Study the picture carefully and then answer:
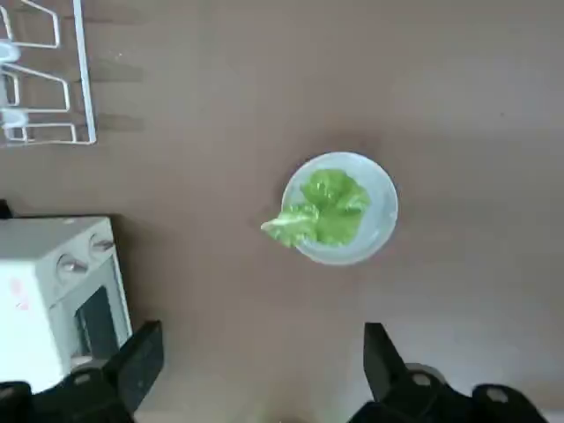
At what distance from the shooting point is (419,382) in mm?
94

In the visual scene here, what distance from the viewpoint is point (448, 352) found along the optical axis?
643mm

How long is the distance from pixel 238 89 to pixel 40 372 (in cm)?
46.2

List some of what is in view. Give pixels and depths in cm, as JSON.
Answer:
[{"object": "lettuce", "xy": [327, 210], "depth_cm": 54.8}]

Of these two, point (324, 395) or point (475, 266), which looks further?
point (324, 395)

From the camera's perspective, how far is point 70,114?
0.523m

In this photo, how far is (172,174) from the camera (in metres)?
0.552

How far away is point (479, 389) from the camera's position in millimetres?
92

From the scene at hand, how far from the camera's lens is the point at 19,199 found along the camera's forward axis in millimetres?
567

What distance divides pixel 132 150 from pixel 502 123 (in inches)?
22.72

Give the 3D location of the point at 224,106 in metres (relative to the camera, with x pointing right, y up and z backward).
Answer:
(-0.090, 0.168, -0.519)

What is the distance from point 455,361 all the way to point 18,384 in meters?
0.720

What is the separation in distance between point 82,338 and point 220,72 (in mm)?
426

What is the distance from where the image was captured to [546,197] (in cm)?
55.2

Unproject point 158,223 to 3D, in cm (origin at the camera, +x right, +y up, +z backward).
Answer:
(-21.1, -1.2, -57.6)

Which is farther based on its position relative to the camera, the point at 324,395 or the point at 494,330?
the point at 324,395

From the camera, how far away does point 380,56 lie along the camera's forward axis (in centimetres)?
49.5

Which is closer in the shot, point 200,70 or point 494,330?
point 200,70
